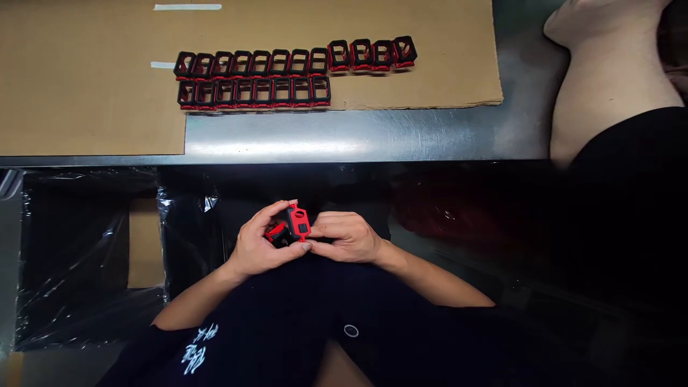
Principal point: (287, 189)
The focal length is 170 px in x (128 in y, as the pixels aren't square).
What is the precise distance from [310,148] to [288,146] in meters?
0.038

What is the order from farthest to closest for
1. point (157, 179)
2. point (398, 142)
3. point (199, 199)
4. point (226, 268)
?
point (199, 199) → point (157, 179) → point (398, 142) → point (226, 268)

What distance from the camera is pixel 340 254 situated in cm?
21.2

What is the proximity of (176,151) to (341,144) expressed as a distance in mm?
284

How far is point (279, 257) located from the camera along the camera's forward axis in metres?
0.204

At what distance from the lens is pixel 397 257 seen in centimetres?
23.0

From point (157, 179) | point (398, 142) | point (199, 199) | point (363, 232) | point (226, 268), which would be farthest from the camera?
point (199, 199)

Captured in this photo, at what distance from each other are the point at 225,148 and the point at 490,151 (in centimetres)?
45.3

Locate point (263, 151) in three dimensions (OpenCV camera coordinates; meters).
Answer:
(-0.041, -0.088, 0.293)

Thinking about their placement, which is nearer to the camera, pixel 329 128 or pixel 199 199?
pixel 329 128

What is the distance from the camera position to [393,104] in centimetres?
29.1

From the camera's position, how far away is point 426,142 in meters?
0.289

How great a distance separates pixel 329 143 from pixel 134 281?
964 millimetres

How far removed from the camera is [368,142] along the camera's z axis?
289mm

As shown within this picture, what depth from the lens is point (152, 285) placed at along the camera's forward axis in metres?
0.680

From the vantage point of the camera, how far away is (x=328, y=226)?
21.1 centimetres

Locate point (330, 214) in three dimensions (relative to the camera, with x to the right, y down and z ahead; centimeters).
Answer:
(6.1, 4.7, 24.1)

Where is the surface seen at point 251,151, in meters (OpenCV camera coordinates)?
(-0.062, -0.089, 0.294)

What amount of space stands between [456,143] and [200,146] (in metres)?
0.440

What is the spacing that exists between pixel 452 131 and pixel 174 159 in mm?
483

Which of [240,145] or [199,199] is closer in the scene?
[240,145]

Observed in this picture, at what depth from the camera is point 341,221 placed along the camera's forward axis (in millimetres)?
217

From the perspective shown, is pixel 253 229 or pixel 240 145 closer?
pixel 253 229
